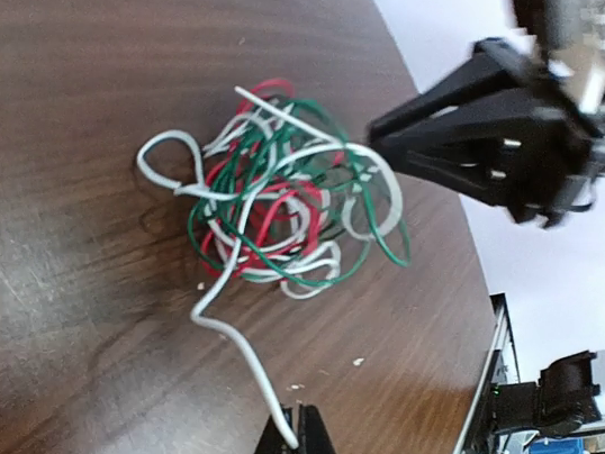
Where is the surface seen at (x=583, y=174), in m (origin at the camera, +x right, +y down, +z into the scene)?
(0.127, -0.023, 0.138)

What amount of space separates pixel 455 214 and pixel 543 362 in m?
0.36

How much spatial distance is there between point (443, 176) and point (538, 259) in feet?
1.59

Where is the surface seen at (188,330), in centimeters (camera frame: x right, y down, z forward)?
(-4.8, 4.4, 15.0)

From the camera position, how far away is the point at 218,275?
0.17m

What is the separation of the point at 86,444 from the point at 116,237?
8.0 cm

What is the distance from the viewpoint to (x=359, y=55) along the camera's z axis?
1.225 feet

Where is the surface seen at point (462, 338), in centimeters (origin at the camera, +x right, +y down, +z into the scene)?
(18.3, 12.7, 39.4)

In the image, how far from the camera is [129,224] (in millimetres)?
142

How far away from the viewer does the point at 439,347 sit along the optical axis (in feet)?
1.10

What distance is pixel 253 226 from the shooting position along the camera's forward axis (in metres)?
0.17

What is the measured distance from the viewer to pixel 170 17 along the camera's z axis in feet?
0.60

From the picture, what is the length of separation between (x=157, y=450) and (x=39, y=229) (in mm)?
94

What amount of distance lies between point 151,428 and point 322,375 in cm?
10.6

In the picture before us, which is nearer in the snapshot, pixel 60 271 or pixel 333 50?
pixel 60 271

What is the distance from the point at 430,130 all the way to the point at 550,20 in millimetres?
72

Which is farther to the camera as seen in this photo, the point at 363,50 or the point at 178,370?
the point at 363,50

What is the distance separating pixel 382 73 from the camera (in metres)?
0.41

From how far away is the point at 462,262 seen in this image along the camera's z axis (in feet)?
1.48

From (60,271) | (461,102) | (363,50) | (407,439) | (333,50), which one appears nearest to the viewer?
(60,271)

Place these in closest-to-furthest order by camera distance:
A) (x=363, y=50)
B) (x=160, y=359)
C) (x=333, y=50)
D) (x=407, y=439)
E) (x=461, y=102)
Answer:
(x=160, y=359) → (x=461, y=102) → (x=407, y=439) → (x=333, y=50) → (x=363, y=50)

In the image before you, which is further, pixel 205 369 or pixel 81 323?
pixel 205 369

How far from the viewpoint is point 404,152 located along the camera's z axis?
158 millimetres
